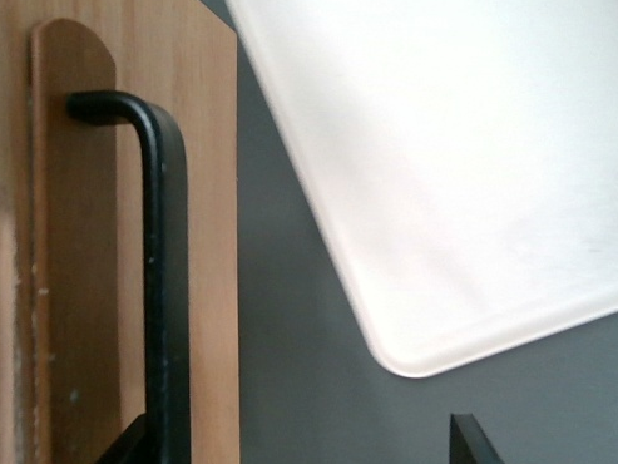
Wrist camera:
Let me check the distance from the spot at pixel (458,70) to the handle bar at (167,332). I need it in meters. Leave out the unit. 0.324
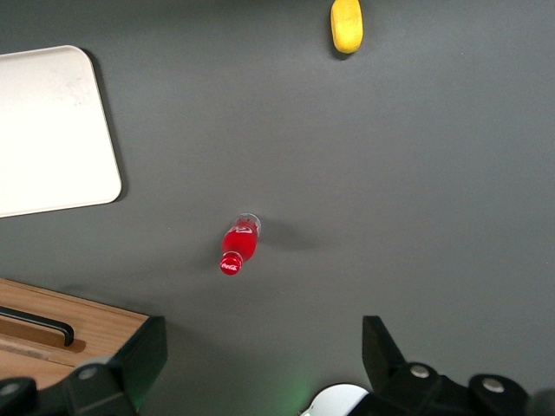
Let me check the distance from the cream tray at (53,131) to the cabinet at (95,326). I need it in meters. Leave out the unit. 0.362
